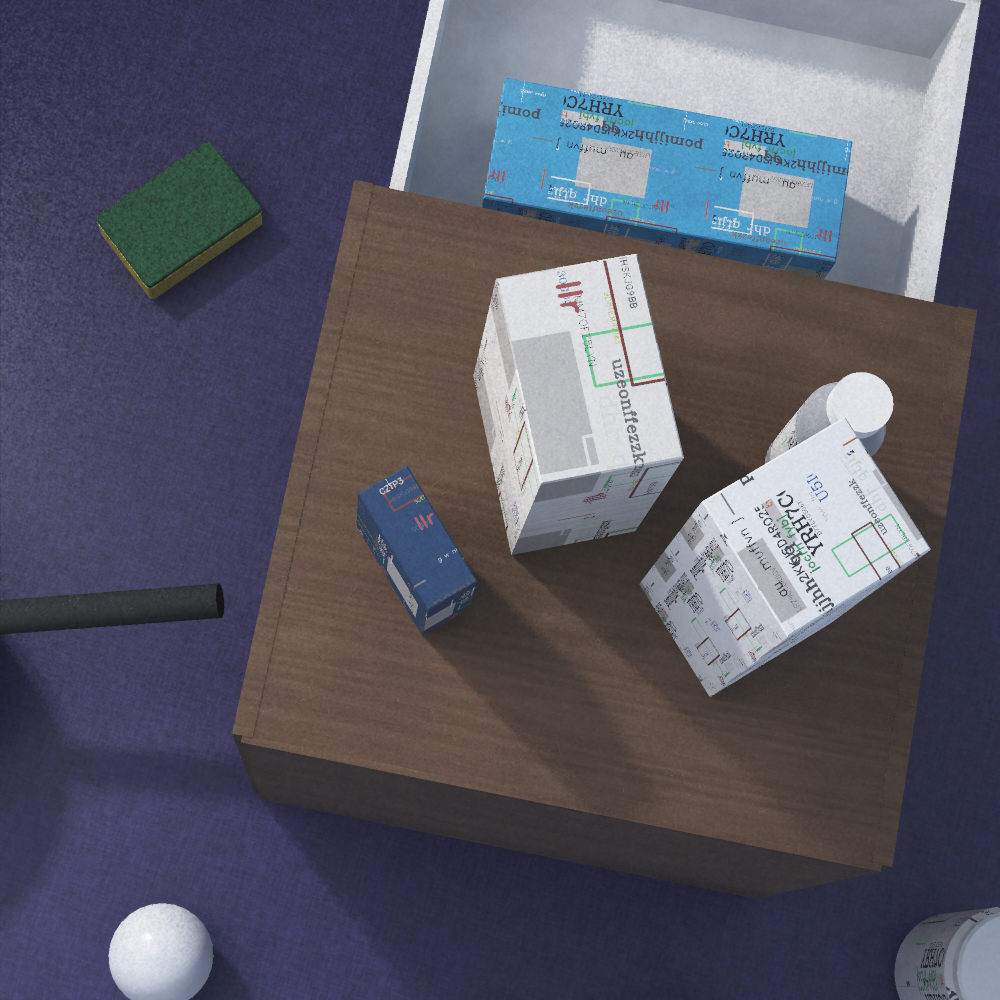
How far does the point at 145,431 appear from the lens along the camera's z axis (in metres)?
1.57

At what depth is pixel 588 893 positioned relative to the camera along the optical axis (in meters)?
1.52

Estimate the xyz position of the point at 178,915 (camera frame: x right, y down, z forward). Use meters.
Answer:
(-0.206, 0.266, 1.450)

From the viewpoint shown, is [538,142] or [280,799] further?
[280,799]

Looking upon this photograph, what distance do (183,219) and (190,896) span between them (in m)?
0.46

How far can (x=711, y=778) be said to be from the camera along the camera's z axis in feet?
3.90

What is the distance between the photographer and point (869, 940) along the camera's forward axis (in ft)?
5.02

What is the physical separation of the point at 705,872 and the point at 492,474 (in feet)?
1.10

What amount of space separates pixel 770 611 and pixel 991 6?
2.760 feet

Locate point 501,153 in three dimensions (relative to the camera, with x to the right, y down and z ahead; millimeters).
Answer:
(1, -198, 1294)

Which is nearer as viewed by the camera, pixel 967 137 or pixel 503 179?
pixel 503 179

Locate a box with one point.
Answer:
(575, 403)

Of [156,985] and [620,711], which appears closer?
[620,711]

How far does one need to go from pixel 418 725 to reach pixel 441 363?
196 millimetres

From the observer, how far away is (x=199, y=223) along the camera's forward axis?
156.9cm

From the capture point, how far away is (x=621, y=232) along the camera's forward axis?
1306mm

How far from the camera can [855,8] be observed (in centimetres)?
136.0

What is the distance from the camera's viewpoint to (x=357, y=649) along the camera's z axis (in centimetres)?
118.8
